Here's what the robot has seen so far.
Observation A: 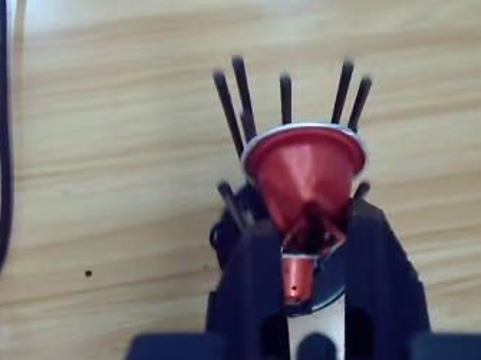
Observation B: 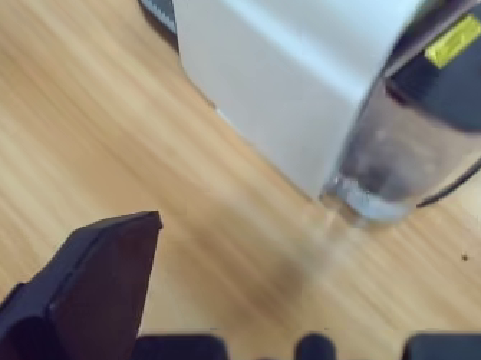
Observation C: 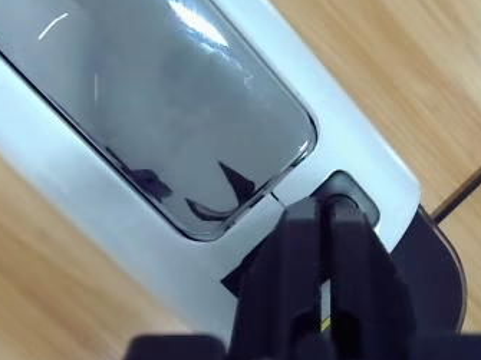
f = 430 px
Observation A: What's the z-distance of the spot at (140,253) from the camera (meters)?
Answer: 0.330 m.
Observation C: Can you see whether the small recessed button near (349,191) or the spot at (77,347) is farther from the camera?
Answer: The spot at (77,347).
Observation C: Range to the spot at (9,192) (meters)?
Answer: 0.332 m.
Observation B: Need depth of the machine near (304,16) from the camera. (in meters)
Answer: 0.246 m.
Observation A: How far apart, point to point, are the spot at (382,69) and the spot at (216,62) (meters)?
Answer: 0.137 m.
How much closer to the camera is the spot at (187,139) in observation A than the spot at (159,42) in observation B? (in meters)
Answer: 0.092 m.
